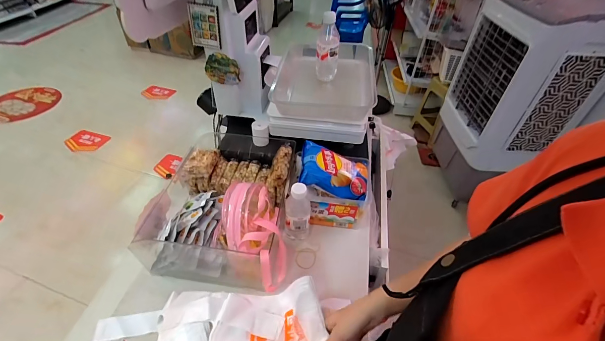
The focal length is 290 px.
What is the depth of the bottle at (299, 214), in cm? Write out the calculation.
Edges: (298, 182), (297, 239)
True span ≈ 12.9 cm
Apparent span = √((298 - 297)² + (239 - 182)²) = 57 px
Distance from the camera = focal length · true span / apparent span = 290 · 12.9 / 57 = 65.6 cm
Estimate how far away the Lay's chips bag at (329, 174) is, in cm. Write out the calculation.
Edges: (301, 160), (367, 184)
True span ≈ 16.7 cm
Apparent span = √((367 - 301)² + (184 - 160)²) = 70 px
Distance from the camera = focal length · true span / apparent span = 290 · 16.7 / 70 = 69.2 cm
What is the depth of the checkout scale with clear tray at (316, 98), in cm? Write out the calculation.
Edges: (268, 94), (376, 94)
True span ≈ 31.1 cm
Apparent span = 376 - 268 = 108 px
Distance from the camera = focal length · true span / apparent span = 290 · 31.1 / 108 = 83.5 cm
